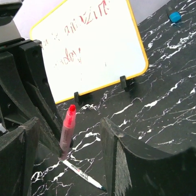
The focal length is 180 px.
**Give the lateral move that would center the gripper on the yellow-rimmed whiteboard near (93, 45).**
Right 5.3 centimetres

**Tell me whether the jaws would still fall short of the yellow-rimmed whiteboard near (93, 45) once pushed 20 centimetres along their axis. Answer yes or no.**
Yes

